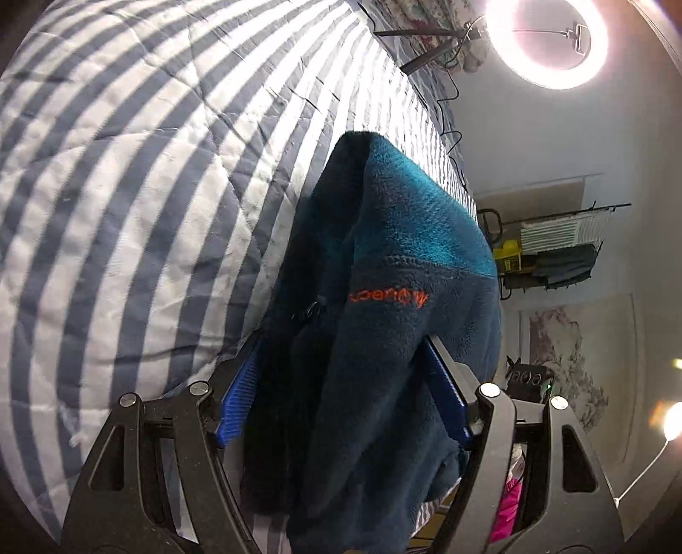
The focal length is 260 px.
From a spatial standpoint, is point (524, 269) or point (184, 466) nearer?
point (184, 466)

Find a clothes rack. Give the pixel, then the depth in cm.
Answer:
(562,244), 183.4 cm

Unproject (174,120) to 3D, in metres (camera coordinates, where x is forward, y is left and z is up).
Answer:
(0.089, 0.078, 0.070)

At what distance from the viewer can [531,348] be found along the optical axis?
9.234ft

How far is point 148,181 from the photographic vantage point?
0.268 feet

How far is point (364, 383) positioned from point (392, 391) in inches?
0.55

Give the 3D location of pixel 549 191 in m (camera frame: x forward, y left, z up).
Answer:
(1.800, -1.932, 0.740)

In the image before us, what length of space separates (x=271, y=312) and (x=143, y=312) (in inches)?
2.53

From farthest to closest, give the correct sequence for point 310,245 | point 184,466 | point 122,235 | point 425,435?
point 310,245, point 425,435, point 122,235, point 184,466

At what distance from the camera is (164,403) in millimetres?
62

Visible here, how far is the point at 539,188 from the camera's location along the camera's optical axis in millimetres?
1814

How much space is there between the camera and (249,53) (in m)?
0.124

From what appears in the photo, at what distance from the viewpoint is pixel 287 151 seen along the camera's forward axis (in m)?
0.150

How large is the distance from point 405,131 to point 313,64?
217 mm

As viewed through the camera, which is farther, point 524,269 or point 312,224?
point 524,269

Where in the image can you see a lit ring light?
(544, 37)

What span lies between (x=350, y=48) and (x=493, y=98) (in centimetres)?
155.3

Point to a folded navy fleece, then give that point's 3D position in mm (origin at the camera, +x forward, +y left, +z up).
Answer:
[384,324], at (96, -16, -20)

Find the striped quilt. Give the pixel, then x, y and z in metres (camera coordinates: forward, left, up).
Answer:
[127,212], at (0.074, 0.082, 0.022)

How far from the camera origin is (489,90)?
1147 mm

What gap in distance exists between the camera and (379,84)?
1.022 feet
